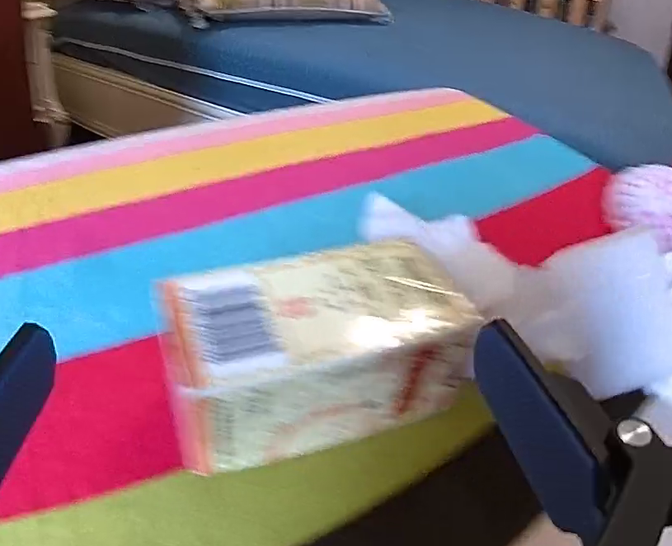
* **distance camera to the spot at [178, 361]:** 0.145m
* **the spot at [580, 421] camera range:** 0.080m
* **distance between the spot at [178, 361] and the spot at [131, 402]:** 0.058m
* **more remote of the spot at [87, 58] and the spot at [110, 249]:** the spot at [87, 58]
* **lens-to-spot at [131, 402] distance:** 0.186m
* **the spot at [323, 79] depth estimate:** 1.021m
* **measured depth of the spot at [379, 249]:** 0.197m
